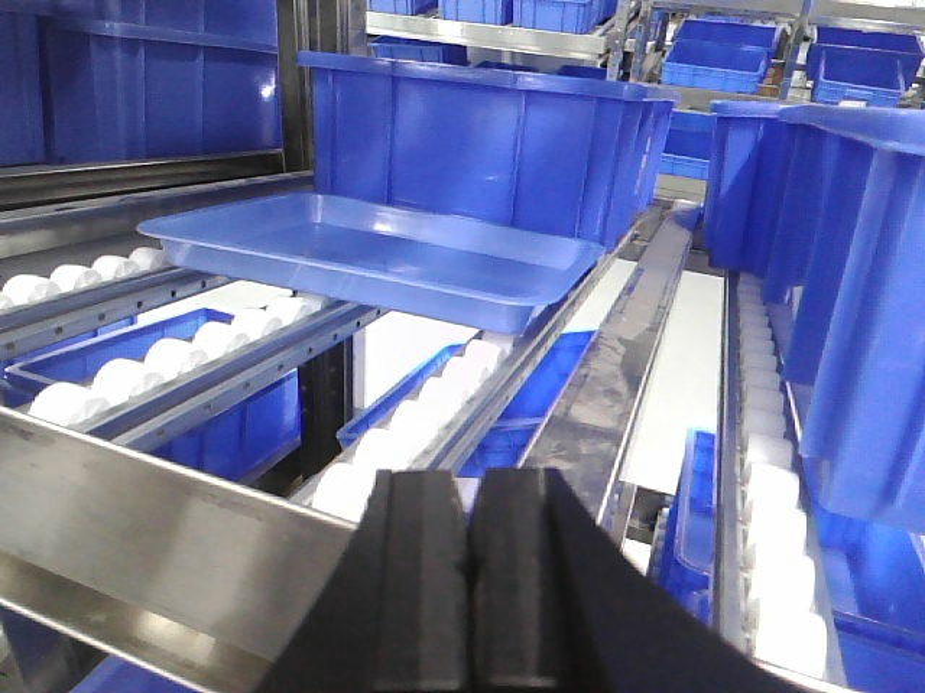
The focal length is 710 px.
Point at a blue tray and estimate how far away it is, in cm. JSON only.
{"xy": [460, 270], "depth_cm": 65.3}
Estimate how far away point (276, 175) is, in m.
0.85
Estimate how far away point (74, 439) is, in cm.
28.1
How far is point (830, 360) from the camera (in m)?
0.33
